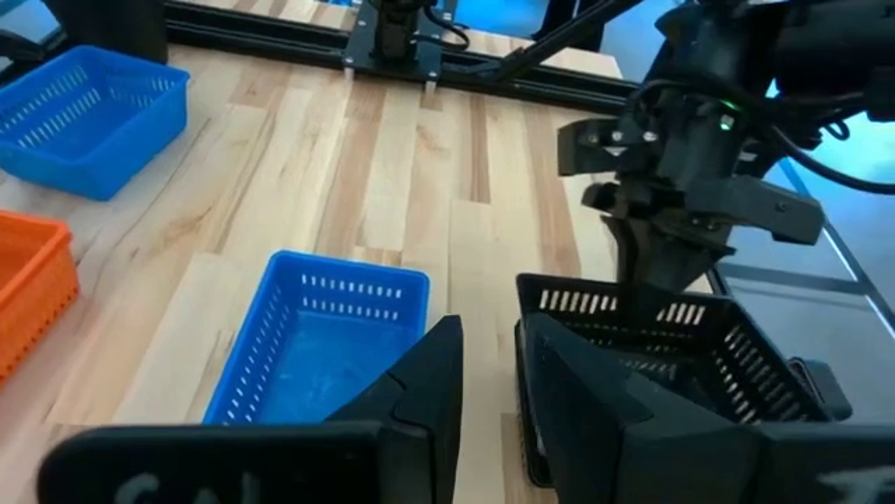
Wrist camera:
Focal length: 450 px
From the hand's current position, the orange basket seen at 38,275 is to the left.
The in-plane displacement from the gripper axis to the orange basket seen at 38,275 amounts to 10.9 inches left and 2.1 inches down.
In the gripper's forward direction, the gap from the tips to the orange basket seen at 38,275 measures 6.7 inches.
